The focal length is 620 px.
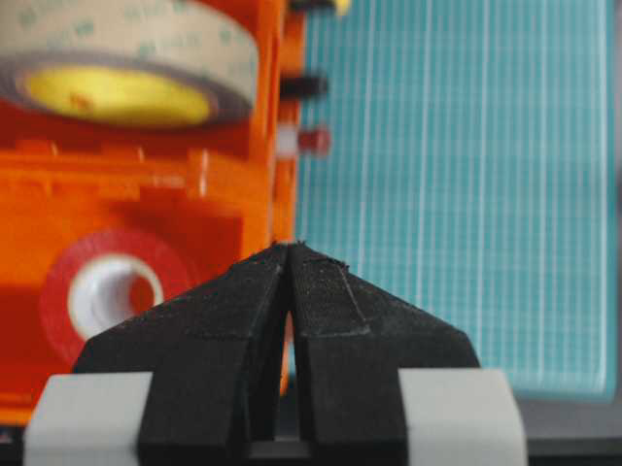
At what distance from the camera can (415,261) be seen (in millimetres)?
518

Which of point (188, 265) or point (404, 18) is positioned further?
point (404, 18)

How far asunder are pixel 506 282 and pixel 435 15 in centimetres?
24.1

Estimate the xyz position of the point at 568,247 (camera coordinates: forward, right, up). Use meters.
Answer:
(0.506, 0.221, -0.015)

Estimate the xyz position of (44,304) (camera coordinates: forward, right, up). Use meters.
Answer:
(0.236, -0.098, -0.029)

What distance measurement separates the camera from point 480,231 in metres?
0.515

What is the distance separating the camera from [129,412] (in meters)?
0.088

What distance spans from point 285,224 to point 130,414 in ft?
0.883

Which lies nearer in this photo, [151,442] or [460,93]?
[151,442]

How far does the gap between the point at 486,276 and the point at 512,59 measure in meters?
0.189

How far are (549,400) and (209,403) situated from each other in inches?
19.32

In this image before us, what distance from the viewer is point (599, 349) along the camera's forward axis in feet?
1.620

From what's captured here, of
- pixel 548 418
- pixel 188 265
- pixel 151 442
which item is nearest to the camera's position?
pixel 151 442

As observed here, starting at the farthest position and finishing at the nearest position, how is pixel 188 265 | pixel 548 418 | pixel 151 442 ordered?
pixel 548 418
pixel 188 265
pixel 151 442

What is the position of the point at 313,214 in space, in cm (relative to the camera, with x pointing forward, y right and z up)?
(53.1, 1.2, 1.3)

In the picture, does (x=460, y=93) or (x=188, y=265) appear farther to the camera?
(x=460, y=93)

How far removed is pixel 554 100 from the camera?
0.524m

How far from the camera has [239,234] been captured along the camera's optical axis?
0.941 ft

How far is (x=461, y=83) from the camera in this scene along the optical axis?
534 mm

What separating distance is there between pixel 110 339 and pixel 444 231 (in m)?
0.451

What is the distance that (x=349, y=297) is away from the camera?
11.3cm

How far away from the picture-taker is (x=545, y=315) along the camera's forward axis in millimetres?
501

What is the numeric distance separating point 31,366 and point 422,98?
380mm
